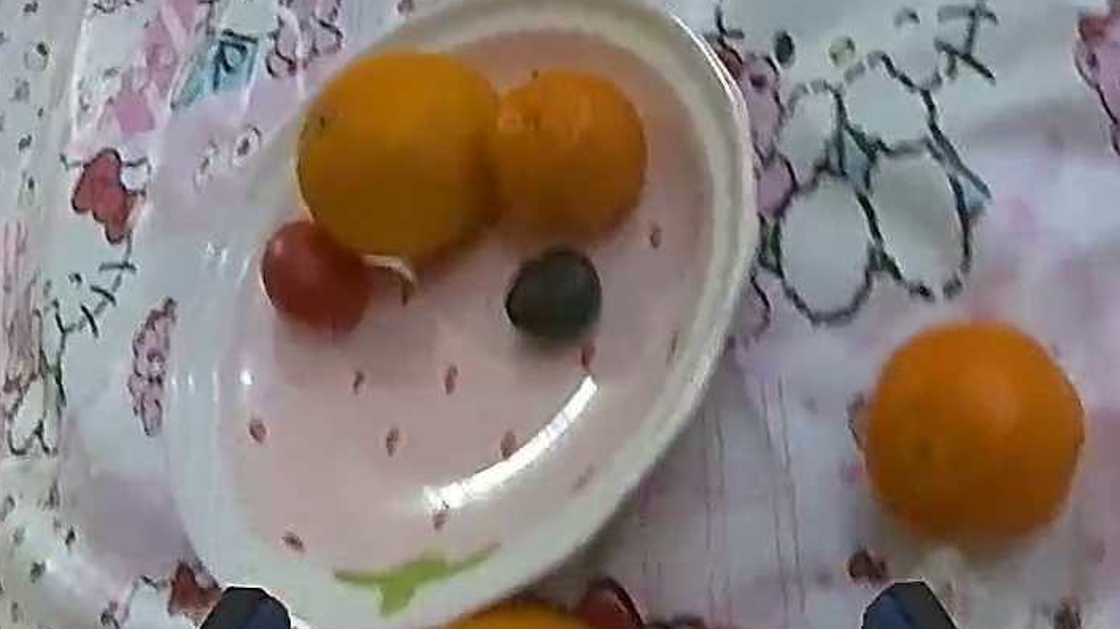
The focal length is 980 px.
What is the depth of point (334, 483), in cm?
27.6
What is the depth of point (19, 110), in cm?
48.5
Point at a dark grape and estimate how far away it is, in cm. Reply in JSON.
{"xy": [553, 294], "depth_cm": 24.5}
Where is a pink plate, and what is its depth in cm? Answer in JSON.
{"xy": [442, 469], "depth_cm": 26.1}
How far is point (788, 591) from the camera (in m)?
0.201
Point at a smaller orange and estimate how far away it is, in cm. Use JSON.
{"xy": [569, 151], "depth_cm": 24.2}
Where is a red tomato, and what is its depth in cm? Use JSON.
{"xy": [318, 278], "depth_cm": 28.6}
